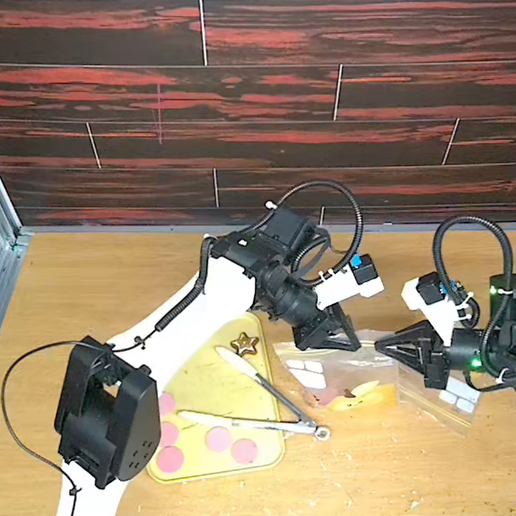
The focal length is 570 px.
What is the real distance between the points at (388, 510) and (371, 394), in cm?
17.4
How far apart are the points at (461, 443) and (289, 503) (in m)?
0.30
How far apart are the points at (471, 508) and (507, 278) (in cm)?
39.5
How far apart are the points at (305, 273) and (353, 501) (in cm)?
37.6
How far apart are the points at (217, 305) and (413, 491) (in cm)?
48.8
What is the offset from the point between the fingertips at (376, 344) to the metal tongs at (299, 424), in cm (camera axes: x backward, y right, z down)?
-9.4, -10.4, 13.7
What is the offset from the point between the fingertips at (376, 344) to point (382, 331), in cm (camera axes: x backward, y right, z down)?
2.1, 0.3, -2.1
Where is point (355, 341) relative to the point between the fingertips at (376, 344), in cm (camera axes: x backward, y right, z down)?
1.3, -3.2, -0.6
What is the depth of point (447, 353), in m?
0.74
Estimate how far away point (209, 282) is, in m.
0.62
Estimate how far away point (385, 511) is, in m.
0.86
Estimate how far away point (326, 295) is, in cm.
75.7
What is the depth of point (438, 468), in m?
0.89
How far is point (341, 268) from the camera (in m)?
0.75
